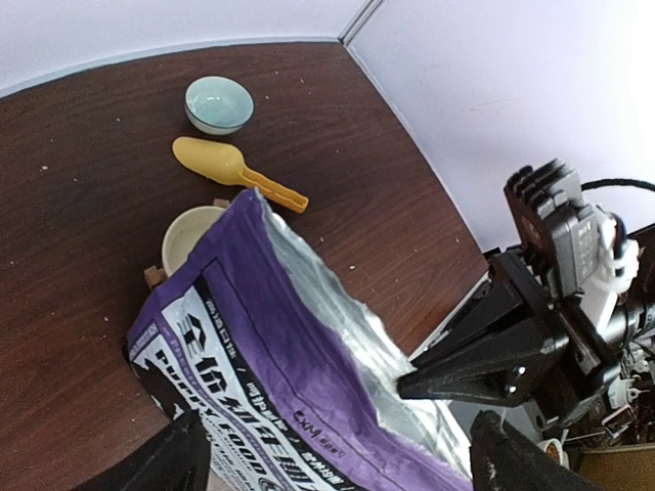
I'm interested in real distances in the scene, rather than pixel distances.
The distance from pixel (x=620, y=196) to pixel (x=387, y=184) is 51.6 cm.
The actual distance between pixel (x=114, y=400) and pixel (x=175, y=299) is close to 25.6 cm.
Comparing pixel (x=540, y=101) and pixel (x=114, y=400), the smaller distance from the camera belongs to pixel (x=114, y=400).
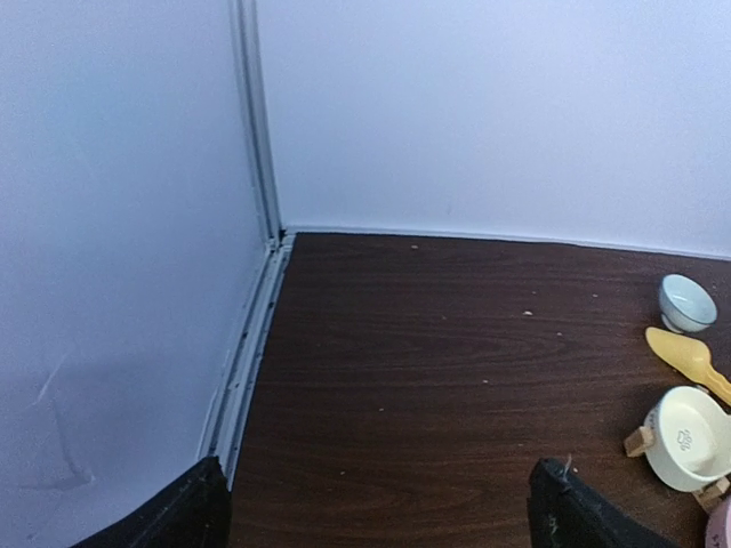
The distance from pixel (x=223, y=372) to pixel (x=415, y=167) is 42.5 cm.
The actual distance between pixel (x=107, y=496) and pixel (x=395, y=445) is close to 28.4 cm.
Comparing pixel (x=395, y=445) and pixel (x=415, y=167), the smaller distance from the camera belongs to pixel (x=395, y=445).
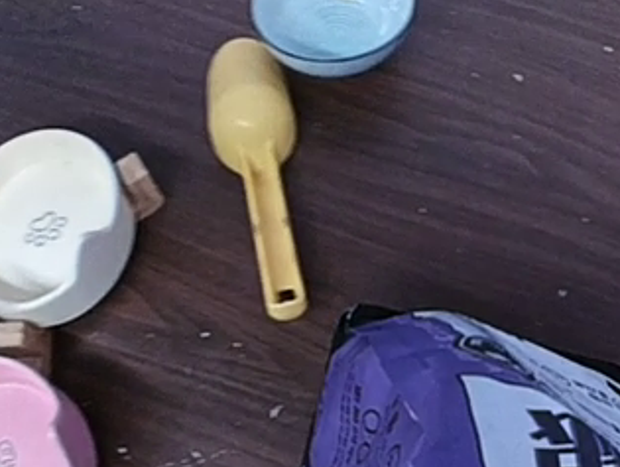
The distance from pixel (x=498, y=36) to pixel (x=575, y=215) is 16.3 cm.
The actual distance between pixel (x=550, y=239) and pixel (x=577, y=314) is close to 5.4 cm.
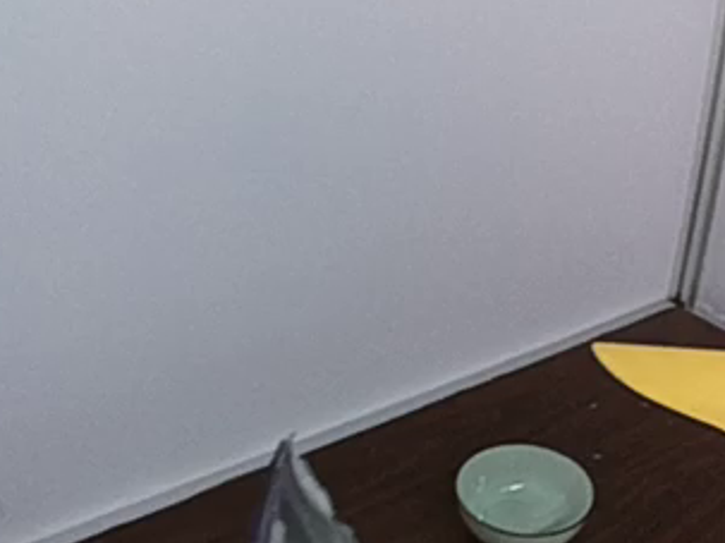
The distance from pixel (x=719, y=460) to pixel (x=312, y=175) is 47.2 cm.
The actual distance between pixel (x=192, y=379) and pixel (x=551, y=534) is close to 33.1 cm.
